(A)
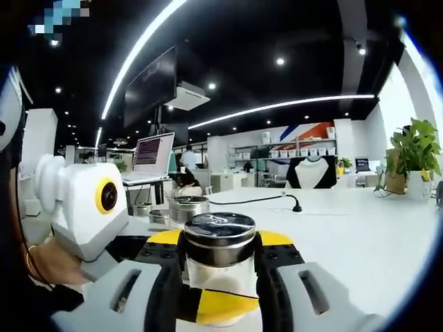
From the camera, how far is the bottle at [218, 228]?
The depth is 0.10 m.
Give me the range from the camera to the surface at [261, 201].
I'd estimate 0.67 m.
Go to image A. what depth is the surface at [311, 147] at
4.24 m, roughly.
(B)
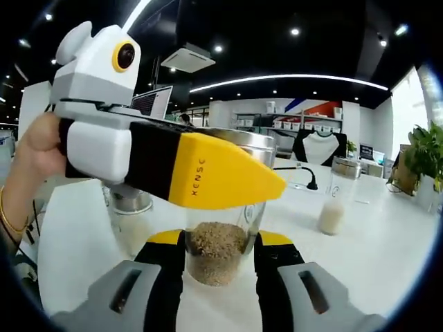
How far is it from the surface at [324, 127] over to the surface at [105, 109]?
I get 5.13 m.
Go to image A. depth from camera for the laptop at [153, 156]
About 0.79 m.
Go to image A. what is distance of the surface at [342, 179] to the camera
Estimated at 1.95 m.
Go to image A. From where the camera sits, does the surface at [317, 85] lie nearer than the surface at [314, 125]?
Yes.
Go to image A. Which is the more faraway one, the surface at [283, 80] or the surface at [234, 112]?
The surface at [234, 112] is the farther one.
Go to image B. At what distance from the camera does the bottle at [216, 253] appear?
Roughly 0.08 m.
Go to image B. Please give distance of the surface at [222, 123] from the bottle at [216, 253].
Roughly 5.74 m.
